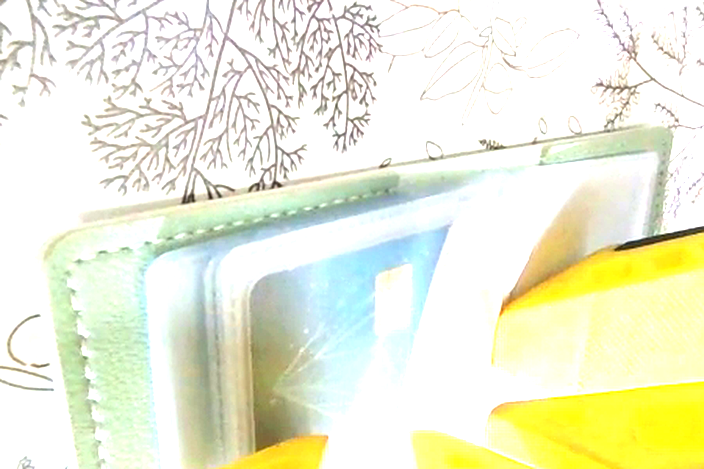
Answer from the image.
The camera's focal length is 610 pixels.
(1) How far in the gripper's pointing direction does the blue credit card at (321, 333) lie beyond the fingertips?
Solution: 0.3 inches
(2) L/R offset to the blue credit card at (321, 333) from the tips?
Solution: 0.3 inches left
